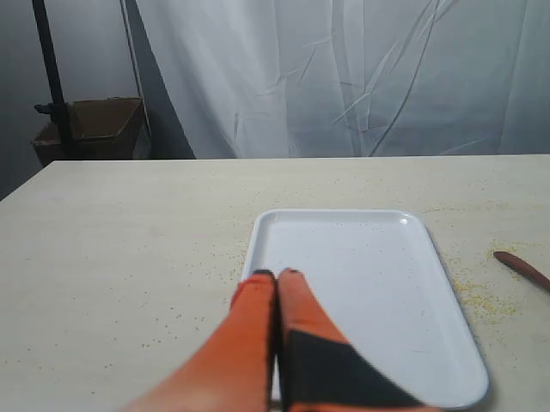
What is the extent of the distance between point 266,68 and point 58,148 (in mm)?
478

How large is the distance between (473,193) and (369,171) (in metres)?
0.152

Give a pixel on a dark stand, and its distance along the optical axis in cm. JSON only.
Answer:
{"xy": [51, 74], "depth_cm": 80.9}

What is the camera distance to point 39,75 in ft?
3.470

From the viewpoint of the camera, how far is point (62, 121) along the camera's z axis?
2.820ft

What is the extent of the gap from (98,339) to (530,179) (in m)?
0.594

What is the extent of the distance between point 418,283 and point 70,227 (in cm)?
43.7

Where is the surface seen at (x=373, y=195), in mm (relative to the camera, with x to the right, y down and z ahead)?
(141, 12, 597)

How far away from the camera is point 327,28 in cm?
77.4

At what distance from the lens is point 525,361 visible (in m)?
0.339

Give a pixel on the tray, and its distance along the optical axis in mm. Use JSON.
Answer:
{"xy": [360, 283], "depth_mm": 426}

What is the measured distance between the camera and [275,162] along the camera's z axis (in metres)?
0.723

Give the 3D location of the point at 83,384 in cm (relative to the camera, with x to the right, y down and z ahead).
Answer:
(-15.4, 16.0, 34.6)

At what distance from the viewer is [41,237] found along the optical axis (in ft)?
1.784

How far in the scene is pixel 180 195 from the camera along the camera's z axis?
0.630m

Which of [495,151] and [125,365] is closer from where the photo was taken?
[125,365]

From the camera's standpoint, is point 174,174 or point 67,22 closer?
point 174,174

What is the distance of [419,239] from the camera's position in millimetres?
484

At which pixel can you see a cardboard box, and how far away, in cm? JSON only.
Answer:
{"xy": [89, 128], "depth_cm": 106.5}

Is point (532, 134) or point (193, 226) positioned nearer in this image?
point (193, 226)
